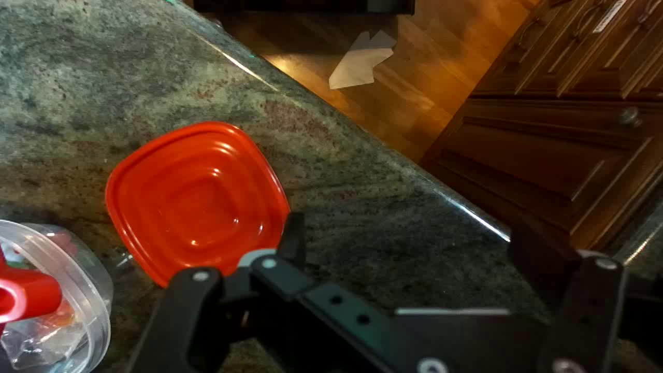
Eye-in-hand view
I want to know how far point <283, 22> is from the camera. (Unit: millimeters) 1205 millimeters.
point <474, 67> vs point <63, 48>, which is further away Point <474, 67>.
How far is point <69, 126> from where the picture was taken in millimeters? 348 millimeters.
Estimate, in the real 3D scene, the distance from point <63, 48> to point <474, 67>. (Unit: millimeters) 1193 millimeters.
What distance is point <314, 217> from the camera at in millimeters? 383 millimeters.
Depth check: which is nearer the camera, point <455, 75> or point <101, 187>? Point <101, 187>.
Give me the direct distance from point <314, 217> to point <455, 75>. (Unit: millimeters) 1057 millimeters.
